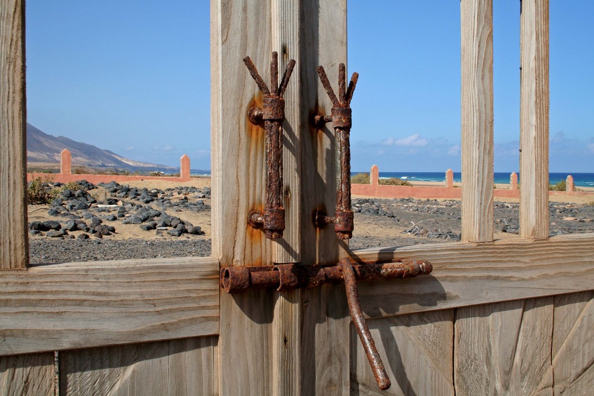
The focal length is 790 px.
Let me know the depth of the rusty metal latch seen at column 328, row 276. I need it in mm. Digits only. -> 1335
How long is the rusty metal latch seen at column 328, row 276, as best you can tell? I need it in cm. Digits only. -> 35.0
